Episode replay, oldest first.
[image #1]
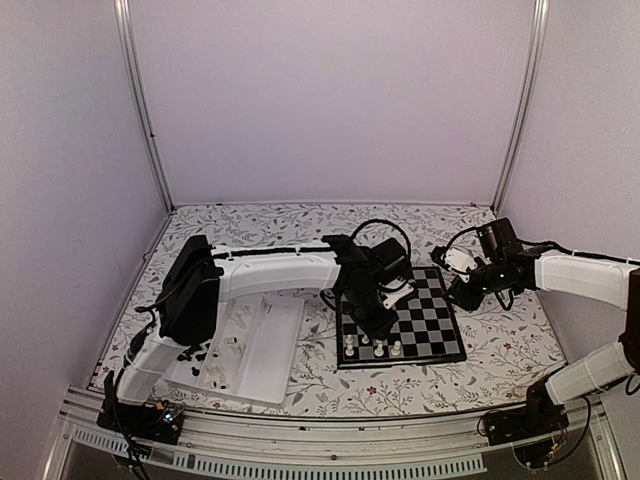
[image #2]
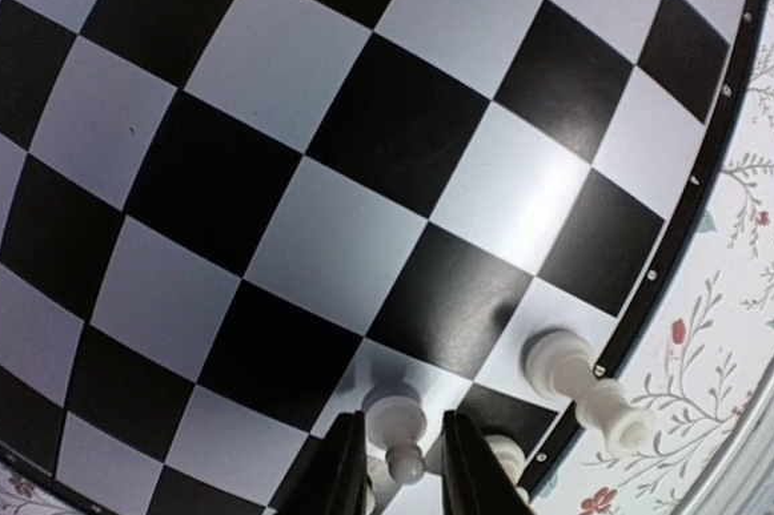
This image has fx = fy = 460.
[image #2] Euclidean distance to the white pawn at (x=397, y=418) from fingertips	8 mm
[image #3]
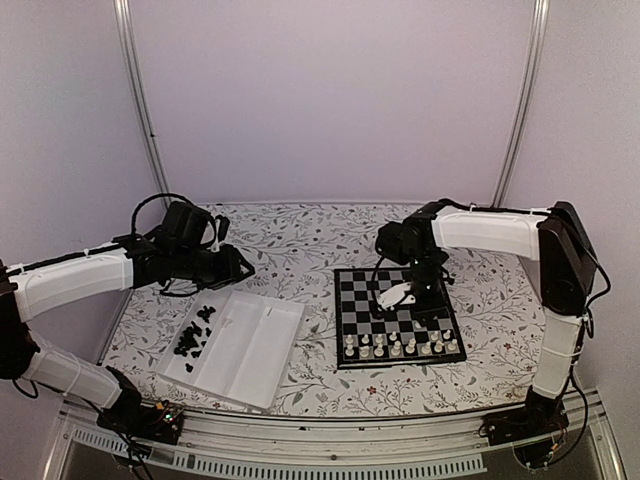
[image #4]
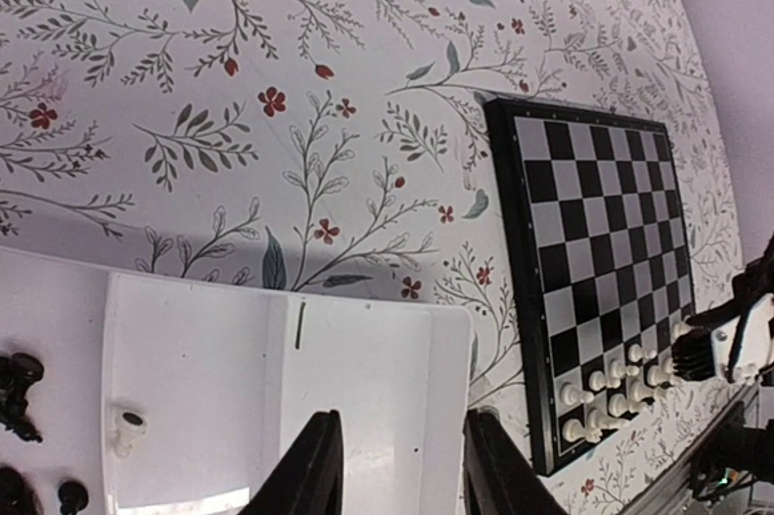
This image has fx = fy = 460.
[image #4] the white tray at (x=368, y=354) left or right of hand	left
